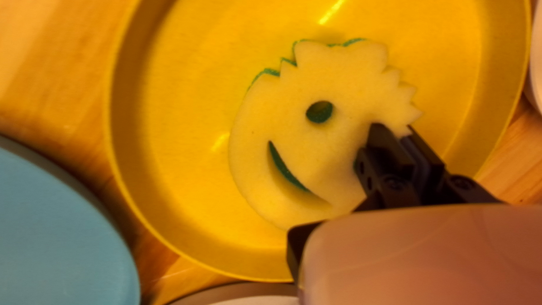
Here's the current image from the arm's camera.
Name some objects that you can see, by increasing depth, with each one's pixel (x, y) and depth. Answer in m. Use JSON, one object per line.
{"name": "yellow plate", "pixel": [185, 69], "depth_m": 0.161}
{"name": "blue plate", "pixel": [58, 246], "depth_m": 0.197}

